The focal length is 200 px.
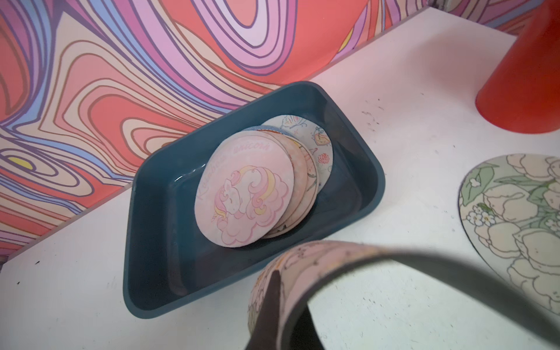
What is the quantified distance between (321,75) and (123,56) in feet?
1.213

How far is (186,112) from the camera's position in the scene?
41.5cm

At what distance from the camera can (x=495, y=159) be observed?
0.883 feet

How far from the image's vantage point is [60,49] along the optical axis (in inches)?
11.03

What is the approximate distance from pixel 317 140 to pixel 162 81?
11.86 inches

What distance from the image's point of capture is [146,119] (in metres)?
0.391

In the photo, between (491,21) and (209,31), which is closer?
(209,31)

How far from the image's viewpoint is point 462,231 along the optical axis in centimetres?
24.3

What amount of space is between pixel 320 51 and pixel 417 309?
472 mm

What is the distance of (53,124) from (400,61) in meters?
0.652

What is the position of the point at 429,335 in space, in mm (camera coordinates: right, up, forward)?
(158, -163, 208)

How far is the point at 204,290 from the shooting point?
218 millimetres

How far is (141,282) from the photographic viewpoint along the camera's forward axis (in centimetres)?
26.4

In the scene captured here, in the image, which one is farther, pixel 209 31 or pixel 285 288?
pixel 209 31

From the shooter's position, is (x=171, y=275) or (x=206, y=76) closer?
(x=171, y=275)

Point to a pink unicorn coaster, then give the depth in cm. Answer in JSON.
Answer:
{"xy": [242, 194], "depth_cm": 30.6}

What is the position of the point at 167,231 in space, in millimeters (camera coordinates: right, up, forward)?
(-196, -96, 339)

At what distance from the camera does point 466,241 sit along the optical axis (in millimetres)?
237
